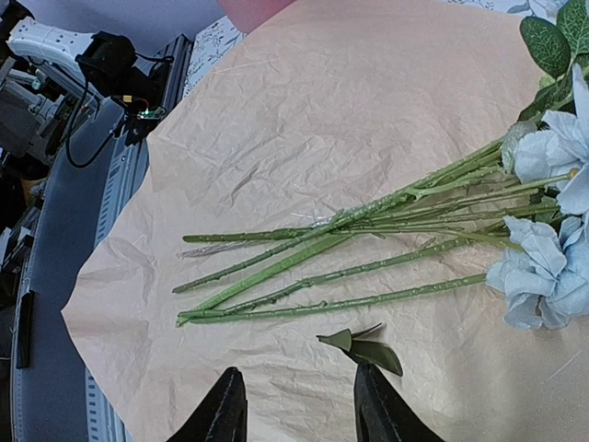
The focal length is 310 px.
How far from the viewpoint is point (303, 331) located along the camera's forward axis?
0.671 feet

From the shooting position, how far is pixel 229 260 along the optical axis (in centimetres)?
26.0

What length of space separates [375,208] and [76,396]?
0.43 metres

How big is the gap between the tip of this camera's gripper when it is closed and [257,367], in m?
0.12

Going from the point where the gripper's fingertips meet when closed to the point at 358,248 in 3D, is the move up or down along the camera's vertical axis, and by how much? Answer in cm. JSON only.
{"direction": "up", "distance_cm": 3.3}

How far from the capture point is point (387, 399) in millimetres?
69

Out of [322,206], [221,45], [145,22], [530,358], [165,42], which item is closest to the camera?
[530,358]

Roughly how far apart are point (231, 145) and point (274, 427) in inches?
9.23

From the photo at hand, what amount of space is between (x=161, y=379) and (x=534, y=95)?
1.285ft

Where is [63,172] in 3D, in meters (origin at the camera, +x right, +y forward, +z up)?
(-0.580, 0.626, 0.117)

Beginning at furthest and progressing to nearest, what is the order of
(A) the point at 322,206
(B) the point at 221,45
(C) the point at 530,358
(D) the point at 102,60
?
1. (B) the point at 221,45
2. (D) the point at 102,60
3. (A) the point at 322,206
4. (C) the point at 530,358

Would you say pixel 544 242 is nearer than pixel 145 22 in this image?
Yes

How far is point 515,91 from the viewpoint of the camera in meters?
0.20

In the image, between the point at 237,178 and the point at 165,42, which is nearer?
the point at 237,178

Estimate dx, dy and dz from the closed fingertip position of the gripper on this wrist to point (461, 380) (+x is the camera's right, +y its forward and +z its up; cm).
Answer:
(9.1, 5.0, -3.8)

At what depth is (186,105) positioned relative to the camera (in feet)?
1.03

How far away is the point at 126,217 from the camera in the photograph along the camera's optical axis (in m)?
0.33

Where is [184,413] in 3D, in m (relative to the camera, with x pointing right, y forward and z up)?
(-0.082, 0.189, -0.142)

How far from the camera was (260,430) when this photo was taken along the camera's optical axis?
0.513ft

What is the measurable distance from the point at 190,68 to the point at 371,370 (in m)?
0.54

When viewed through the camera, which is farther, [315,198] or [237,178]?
[237,178]

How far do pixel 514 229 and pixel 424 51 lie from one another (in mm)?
202

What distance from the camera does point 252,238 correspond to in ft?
0.81

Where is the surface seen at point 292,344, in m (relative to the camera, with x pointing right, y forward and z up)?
(-0.003, 0.203, -0.085)

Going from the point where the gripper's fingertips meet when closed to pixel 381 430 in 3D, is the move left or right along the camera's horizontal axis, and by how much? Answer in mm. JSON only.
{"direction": "right", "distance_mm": 19}

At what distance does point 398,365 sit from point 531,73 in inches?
10.02

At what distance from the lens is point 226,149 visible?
28.5 centimetres
